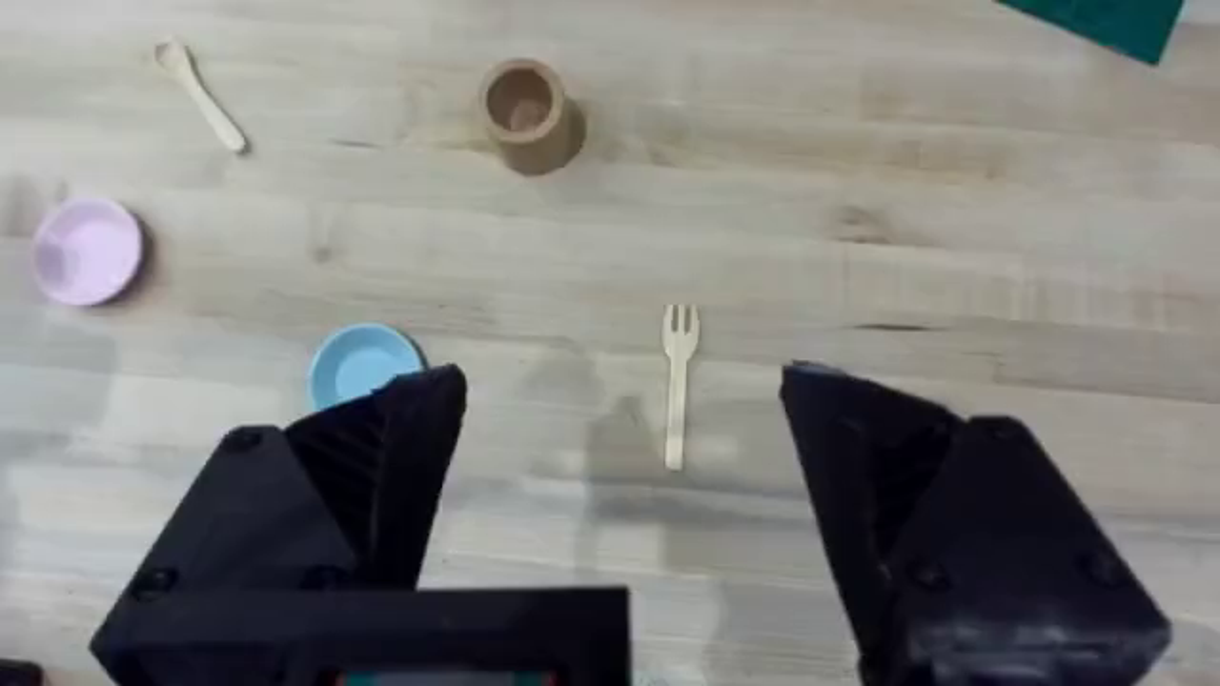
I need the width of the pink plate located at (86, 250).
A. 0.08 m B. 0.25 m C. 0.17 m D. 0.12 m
A. 0.08 m
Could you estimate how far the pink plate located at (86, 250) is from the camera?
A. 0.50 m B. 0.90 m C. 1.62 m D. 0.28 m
A. 0.50 m
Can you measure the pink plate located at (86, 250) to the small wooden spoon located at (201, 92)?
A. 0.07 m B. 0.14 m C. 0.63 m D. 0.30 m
B. 0.14 m
